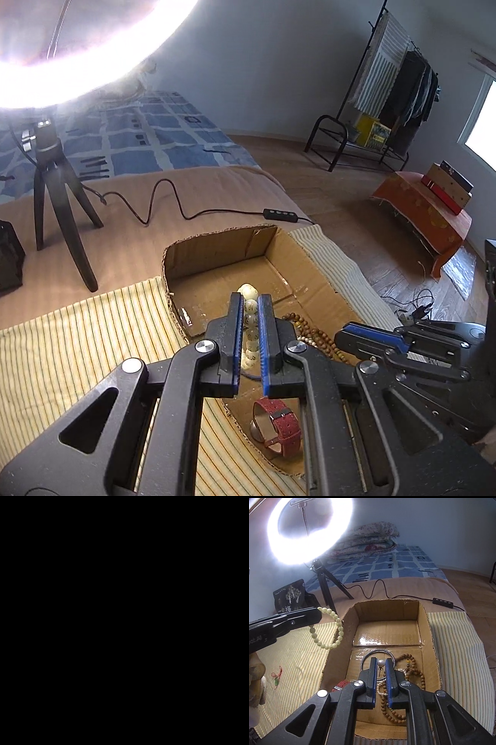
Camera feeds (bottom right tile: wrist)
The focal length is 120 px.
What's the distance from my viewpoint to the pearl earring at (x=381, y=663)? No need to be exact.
0.22 m
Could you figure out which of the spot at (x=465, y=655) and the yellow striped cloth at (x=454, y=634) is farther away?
the yellow striped cloth at (x=454, y=634)
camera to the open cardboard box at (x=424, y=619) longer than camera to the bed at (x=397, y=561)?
no
